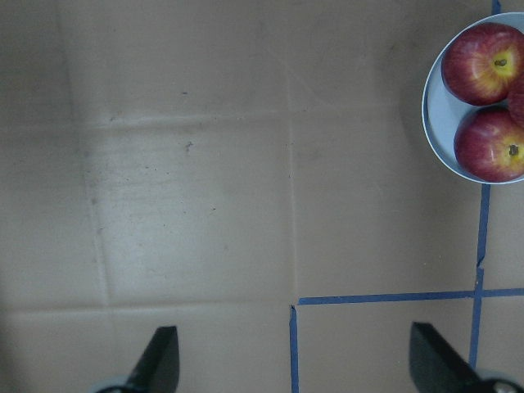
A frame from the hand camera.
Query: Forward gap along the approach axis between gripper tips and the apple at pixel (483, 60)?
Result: 8.4 inches.
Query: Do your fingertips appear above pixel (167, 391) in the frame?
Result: Yes.
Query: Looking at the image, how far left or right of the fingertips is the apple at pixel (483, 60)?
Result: Right by 7.6 inches.
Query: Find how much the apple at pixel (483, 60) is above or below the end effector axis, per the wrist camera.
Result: Up by 6.5 inches.
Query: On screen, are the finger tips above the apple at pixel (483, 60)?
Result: No.
